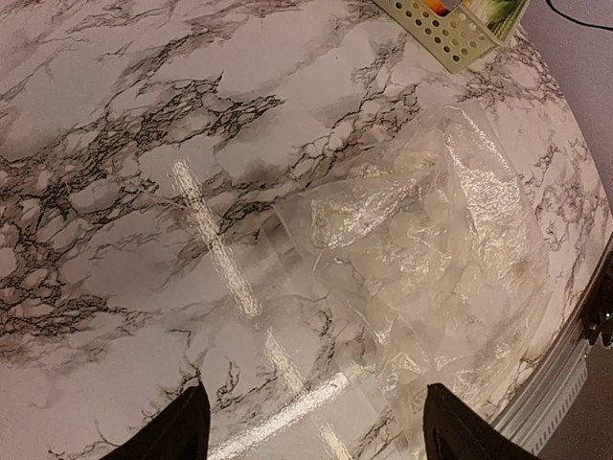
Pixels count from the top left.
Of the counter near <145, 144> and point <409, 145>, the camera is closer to the counter near <145, 144>.
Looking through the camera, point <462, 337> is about 0.274 meters away.
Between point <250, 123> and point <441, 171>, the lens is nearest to point <250, 123>.
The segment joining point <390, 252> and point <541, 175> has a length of 0.286 meters.
